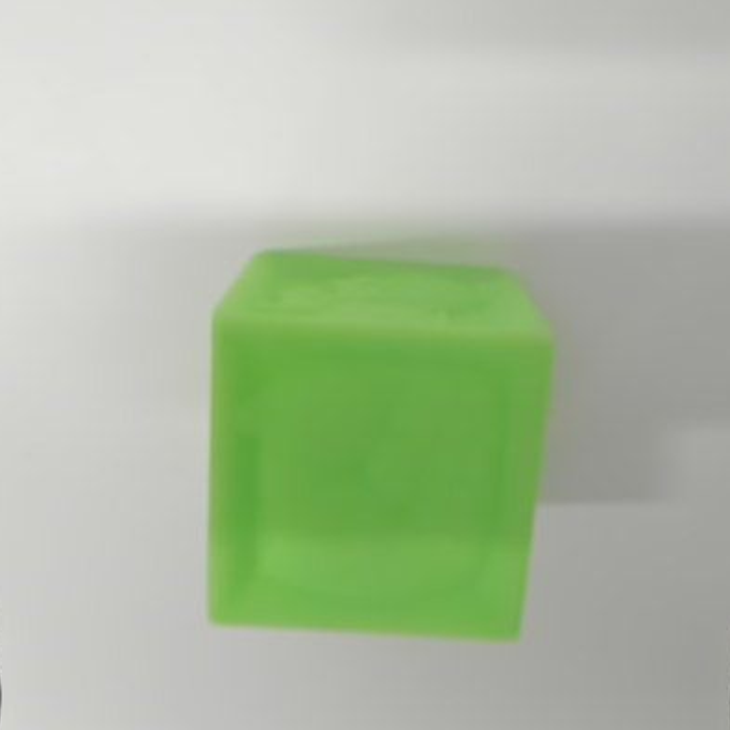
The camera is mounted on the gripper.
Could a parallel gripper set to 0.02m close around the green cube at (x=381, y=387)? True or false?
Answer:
false
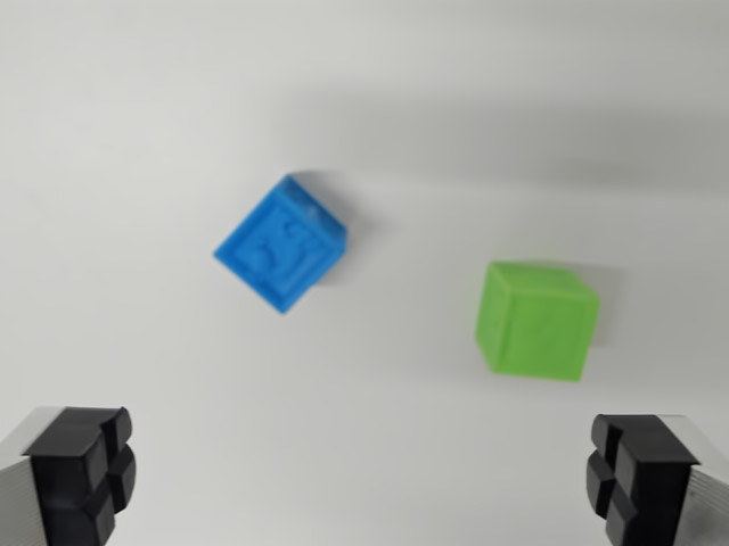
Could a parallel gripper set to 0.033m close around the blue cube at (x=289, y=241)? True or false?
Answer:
false
